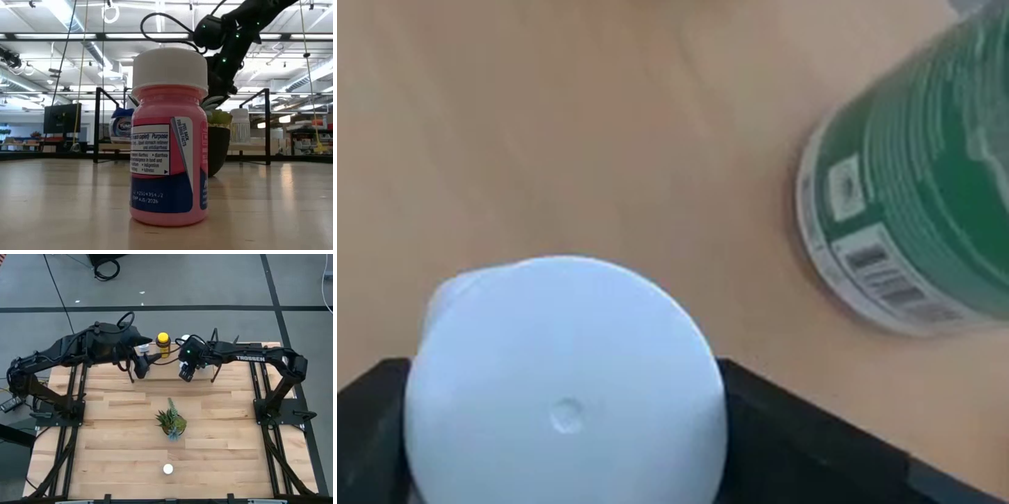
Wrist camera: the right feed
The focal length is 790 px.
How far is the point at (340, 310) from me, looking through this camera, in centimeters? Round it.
17 cm

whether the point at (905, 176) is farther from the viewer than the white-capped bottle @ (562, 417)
Yes

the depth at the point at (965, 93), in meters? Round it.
0.15 m

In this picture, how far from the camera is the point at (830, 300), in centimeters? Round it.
21 cm

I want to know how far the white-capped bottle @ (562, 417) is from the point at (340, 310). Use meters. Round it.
0.10 m

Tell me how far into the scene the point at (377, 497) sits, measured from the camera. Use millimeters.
77 mm

